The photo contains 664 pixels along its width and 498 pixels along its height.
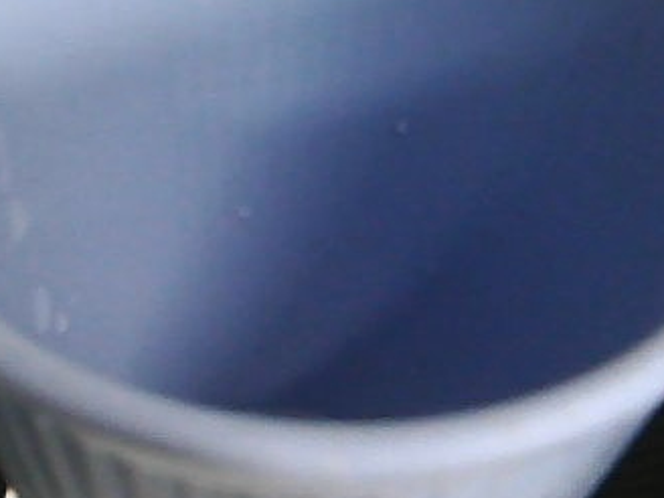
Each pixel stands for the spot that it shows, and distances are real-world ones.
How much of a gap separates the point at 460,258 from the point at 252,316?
1.48 inches

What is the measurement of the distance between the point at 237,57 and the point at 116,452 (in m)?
0.077

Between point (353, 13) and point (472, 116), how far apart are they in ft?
0.068

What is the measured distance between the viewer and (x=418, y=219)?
0.140 metres

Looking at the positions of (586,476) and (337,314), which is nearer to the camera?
(586,476)

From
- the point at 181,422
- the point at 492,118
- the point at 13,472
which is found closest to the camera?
the point at 181,422

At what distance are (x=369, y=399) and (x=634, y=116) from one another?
0.227 feet

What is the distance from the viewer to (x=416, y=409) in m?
0.145

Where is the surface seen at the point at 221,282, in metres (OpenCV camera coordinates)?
(-0.017, 0.005, 0.153)

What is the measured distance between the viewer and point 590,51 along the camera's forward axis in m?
0.109

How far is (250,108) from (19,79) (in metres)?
0.035

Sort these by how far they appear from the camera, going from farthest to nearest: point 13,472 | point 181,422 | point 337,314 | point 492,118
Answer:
point 337,314
point 492,118
point 13,472
point 181,422

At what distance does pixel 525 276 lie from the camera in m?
0.126

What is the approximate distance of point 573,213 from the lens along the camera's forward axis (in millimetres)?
116

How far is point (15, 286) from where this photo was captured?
0.121m

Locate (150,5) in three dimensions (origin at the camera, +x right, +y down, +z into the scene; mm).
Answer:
(-23, -32, 126)

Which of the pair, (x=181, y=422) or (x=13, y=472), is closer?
(x=181, y=422)

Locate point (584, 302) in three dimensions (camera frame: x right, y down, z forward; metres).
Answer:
(0.027, 0.006, 0.112)

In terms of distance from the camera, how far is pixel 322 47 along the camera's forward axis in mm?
133

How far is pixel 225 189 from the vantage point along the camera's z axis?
14.6cm

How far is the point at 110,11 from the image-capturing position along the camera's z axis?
12.3 cm

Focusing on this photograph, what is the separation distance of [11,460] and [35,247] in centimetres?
4.6
